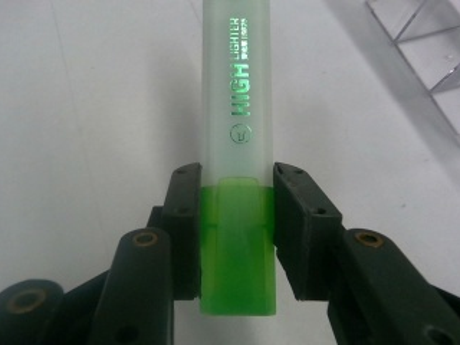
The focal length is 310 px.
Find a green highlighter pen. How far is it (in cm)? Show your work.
Position in the image: (237, 262)
Edge pixels: (203, 157), (270, 157)
Size in pixels = 270 - 203 = 67 px
Actual size ≈ 1.9 cm
Distance from the camera = focal length * actual size / size in pixels = 310 * 1.9 / 67 = 8.8 cm
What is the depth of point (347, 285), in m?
0.065
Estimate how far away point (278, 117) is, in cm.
18.4
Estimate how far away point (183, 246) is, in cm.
7.3
